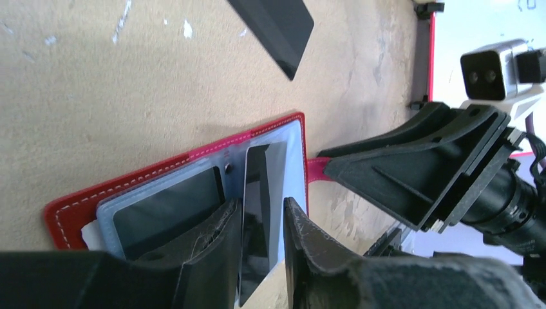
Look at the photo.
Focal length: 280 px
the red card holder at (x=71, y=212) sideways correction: 6.6 cm to the left.
